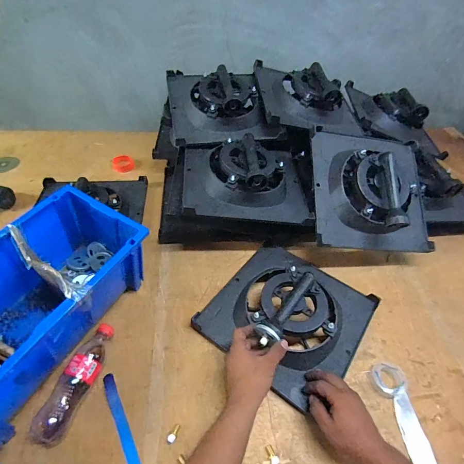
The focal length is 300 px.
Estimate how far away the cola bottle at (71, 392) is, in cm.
52.5
